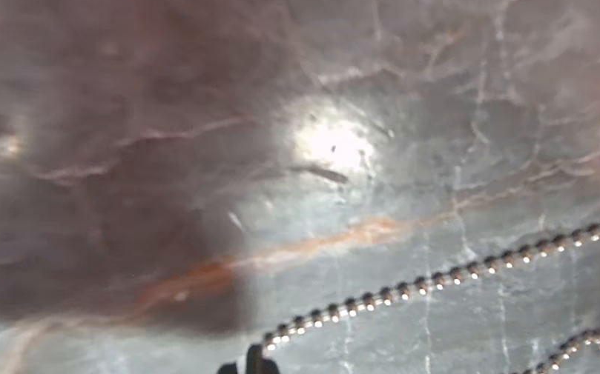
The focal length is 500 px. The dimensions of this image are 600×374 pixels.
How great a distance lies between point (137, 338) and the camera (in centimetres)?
10.5

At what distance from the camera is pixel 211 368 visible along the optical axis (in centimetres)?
11.4

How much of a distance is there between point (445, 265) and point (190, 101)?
0.210 feet

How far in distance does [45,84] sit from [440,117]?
6.7cm

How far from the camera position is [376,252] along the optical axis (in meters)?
0.106

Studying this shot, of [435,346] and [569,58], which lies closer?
[569,58]

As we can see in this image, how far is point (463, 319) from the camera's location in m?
0.123

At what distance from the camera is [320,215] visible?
98 millimetres

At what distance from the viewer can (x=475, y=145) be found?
0.097m

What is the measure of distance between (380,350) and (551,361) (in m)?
0.045

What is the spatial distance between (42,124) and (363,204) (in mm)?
59

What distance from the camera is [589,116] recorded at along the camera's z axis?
3.90 inches

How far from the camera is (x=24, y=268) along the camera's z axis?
89 millimetres

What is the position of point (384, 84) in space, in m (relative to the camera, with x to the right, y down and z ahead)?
(0.014, -0.017, 0.086)

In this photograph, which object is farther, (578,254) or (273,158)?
(578,254)

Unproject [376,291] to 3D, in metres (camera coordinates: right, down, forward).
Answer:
(0.015, 0.020, 0.112)

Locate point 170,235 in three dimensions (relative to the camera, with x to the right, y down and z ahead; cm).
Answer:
(-2.4, 0.8, 9.3)

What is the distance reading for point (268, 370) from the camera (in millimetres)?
95

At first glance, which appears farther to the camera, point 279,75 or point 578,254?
point 578,254

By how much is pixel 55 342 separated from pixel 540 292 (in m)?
0.105

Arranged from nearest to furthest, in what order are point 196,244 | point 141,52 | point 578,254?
point 141,52 → point 196,244 → point 578,254

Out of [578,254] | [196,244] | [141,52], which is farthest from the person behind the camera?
[578,254]

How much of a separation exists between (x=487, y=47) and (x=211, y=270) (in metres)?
0.063
